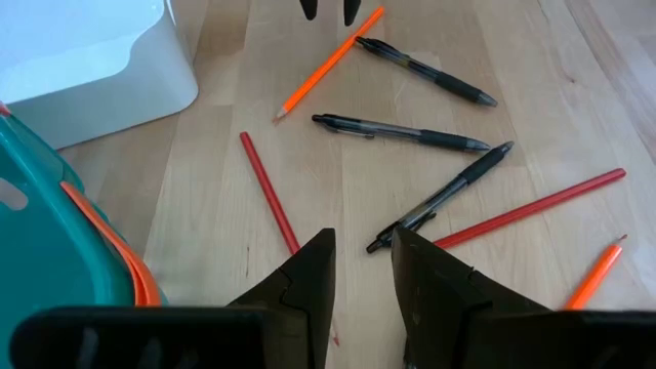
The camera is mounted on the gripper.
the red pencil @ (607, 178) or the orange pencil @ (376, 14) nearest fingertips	The red pencil
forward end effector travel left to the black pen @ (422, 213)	11.6 centimeters
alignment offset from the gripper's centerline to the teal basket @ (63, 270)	Left: 19.5 centimeters and down: 7.5 centimeters
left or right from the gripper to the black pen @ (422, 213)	Right
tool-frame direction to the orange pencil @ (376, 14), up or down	Up
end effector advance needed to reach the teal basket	9.6 centimeters
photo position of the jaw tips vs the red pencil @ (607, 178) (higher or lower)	Lower
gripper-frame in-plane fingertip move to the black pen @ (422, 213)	Right: 5.4 centimeters and down: 4.1 centimeters
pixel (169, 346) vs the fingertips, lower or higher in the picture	Lower
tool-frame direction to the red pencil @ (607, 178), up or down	Down
